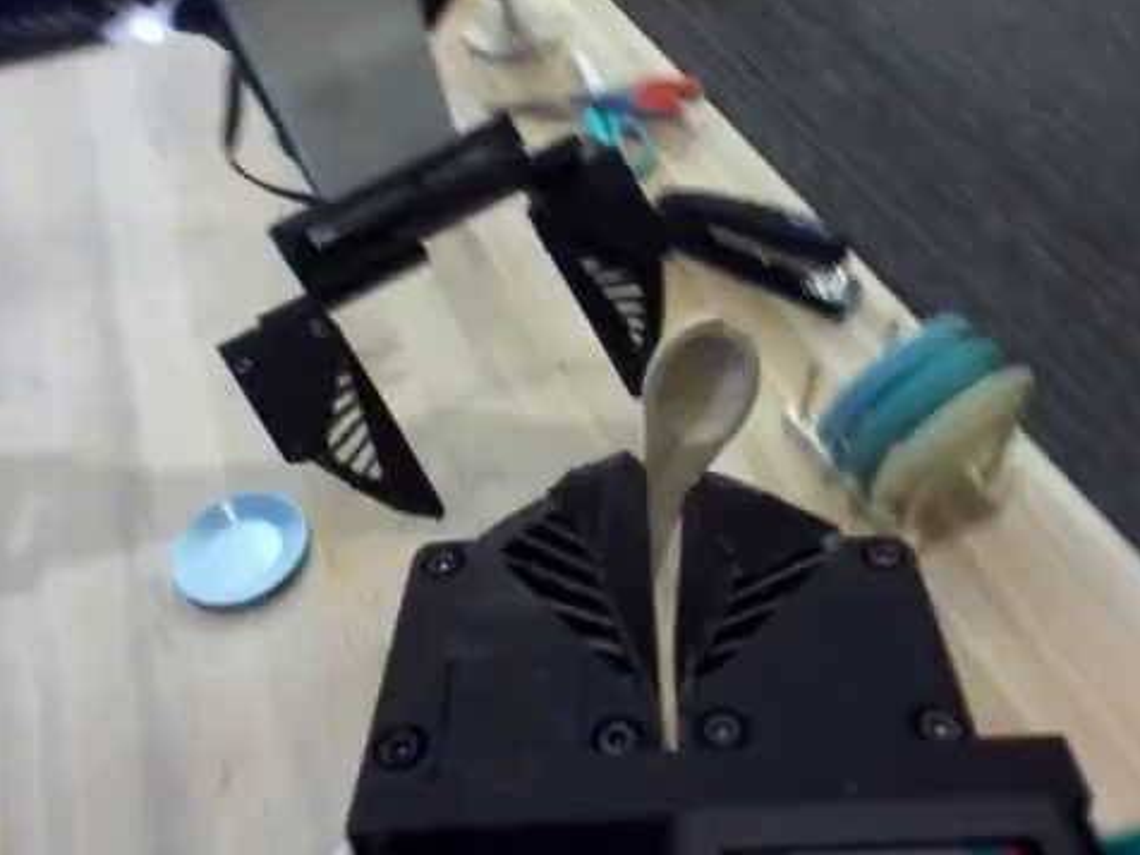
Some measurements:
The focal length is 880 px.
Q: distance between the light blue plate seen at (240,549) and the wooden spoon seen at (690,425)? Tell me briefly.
Around 425 mm, point to point.

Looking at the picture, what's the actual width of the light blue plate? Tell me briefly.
Maybe 82 mm.

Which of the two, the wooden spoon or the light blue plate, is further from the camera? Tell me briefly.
The light blue plate.

